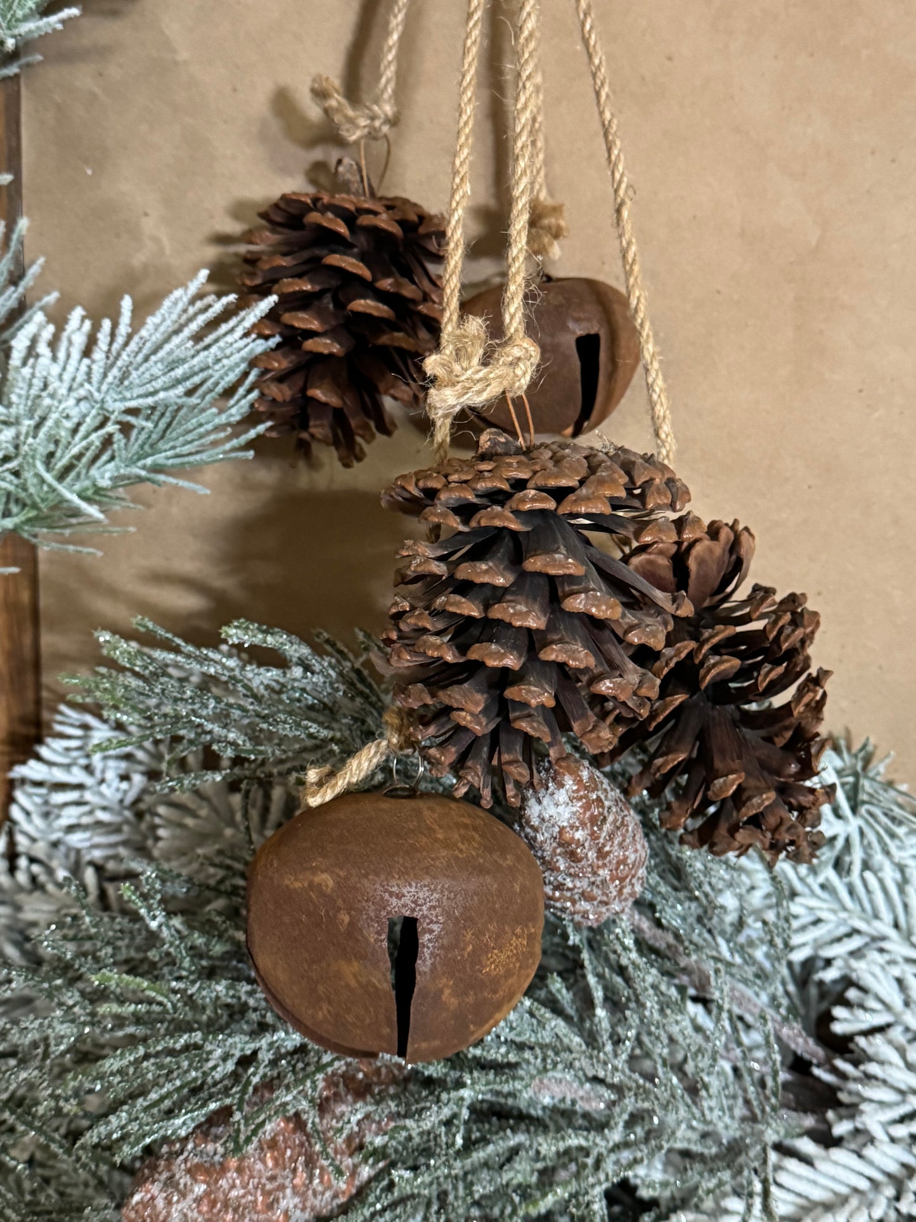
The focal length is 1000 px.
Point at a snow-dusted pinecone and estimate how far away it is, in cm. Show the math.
Pixel: (584, 842)
Edge pixels: (558, 760), (606, 919)
Apparent size = sqrt((606 - 558)**2 + (919 - 760)**2) = 166 px
Physical size ~ 3.9 cm
Depth = focal length * physical size / apparent size = 1000 * 3.9 / 166 = 23.5 cm
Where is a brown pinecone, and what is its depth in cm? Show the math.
Pixel: (528, 605)
Edge pixels: (480, 799), (572, 444)
Apparent size = sqrt((572 - 480)**2 + (799 - 444)**2) = 367 px
Physical size ~ 7.9 cm
Depth = focal length * physical size / apparent size = 1000 * 7.9 / 367 = 21.5 cm
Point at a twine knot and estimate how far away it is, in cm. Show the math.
Pixel: (475, 371)
Edge pixels: (426, 409), (525, 335)
Apparent size = sqrt((525 - 426)**2 + (409 - 335)**2) = 124 px
Physical size ~ 2.8 cm
Depth = focal length * physical size / apparent size = 1000 * 2.8 / 124 = 22.6 cm
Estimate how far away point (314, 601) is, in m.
0.330
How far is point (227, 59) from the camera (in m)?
0.304
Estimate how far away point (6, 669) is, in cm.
33.6
